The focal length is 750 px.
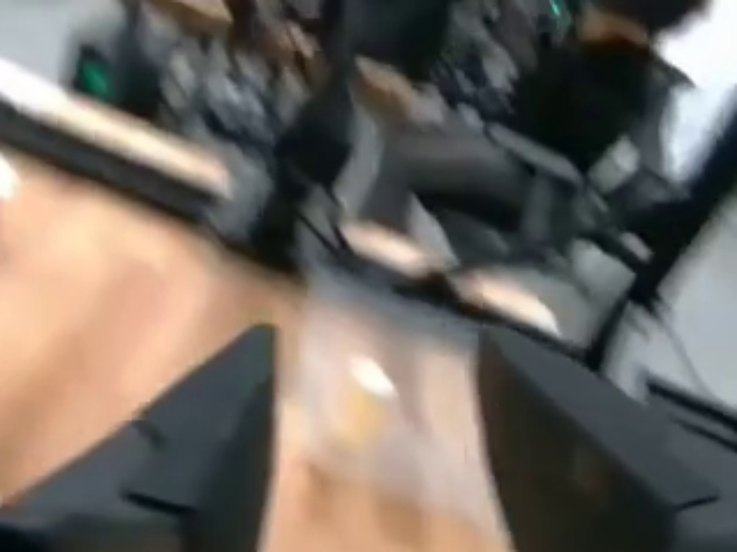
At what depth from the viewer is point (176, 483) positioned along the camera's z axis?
0.062 m

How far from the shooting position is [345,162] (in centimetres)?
70.1

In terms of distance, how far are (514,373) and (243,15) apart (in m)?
1.698

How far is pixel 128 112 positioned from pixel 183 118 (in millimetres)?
626

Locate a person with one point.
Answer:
[592, 54]

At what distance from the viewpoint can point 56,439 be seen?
45.3 cm

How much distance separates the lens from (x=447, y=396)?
0.678 m

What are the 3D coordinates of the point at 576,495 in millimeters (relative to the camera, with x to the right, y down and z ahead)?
(21, 22, 80)

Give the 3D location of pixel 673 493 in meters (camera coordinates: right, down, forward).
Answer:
(0.025, 0.018, 0.065)

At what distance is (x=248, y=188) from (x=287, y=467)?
370 millimetres

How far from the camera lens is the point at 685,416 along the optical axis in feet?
2.648

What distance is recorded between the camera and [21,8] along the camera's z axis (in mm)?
3417

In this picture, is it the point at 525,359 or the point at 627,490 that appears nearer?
the point at 627,490

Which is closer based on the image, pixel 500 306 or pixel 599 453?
pixel 599 453

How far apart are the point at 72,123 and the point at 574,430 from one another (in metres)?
0.804

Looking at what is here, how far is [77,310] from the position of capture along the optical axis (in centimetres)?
55.8

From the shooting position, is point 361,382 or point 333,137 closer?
point 361,382

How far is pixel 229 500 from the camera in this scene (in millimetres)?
71
